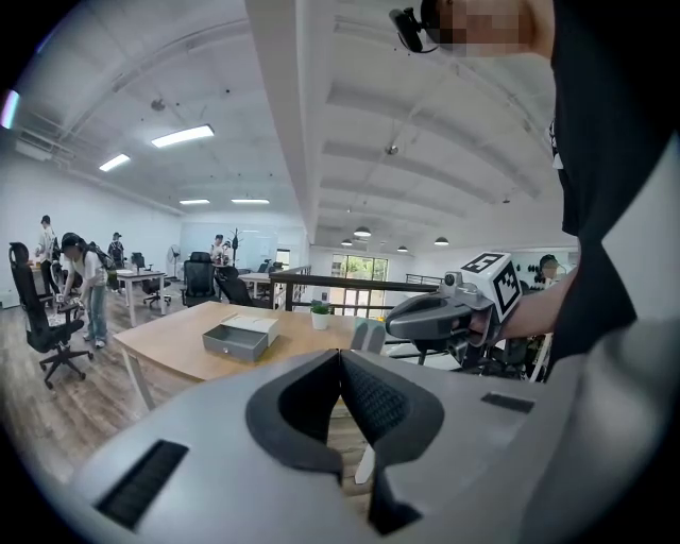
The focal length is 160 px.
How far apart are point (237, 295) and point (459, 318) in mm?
2036

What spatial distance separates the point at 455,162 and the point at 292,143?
3945mm

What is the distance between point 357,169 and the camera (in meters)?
3.925

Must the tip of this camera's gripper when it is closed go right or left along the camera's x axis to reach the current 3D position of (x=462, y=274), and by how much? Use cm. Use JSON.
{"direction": "right", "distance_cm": 16.9}

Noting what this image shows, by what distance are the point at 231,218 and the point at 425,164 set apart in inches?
268.41

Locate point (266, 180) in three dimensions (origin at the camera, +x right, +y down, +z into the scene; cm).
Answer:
(-242.6, -301.2, 454.5)

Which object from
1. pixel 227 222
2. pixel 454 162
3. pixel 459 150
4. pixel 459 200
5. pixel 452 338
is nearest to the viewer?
pixel 452 338

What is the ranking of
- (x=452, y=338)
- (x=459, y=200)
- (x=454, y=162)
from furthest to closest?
(x=459, y=200), (x=454, y=162), (x=452, y=338)

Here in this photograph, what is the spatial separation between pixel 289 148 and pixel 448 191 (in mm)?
5125

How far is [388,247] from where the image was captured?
6.948 meters

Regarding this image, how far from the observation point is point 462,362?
0.174 meters

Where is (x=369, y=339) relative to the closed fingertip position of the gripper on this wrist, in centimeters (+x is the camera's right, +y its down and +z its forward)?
(2.6, 2.6, 6.9)

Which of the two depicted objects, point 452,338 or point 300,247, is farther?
point 300,247

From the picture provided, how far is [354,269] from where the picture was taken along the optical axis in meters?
6.903

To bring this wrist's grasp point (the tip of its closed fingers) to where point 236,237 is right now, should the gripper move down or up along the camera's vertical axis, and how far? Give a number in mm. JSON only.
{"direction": "up", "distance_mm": 826}

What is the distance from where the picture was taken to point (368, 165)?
369.4 cm

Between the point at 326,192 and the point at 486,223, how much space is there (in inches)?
231.72

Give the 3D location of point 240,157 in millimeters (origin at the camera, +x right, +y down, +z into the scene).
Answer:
(-2686, -3086, 3366)

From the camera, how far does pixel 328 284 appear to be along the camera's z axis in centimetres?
136.1

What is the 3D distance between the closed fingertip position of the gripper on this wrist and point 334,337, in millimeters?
773

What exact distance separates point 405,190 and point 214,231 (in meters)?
7.194

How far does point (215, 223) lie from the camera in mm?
5301

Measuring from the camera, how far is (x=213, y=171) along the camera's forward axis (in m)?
3.759

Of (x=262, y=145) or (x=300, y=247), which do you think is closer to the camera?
(x=262, y=145)

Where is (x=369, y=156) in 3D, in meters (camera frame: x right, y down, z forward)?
(0.673, -2.739, 3.292)

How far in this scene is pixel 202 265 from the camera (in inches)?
84.67

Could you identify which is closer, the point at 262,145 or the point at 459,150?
the point at 459,150
